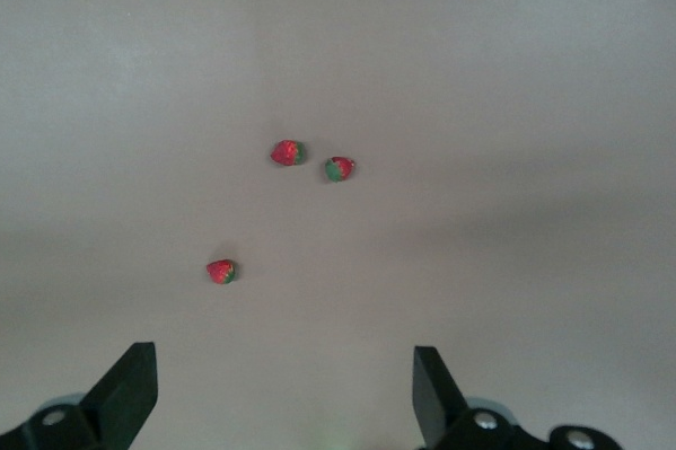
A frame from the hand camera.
1. Give the along-axis distance from the fingertip plane to the strawberries at column 289, row 152. I need it in centimeters. Digits only.
37.7
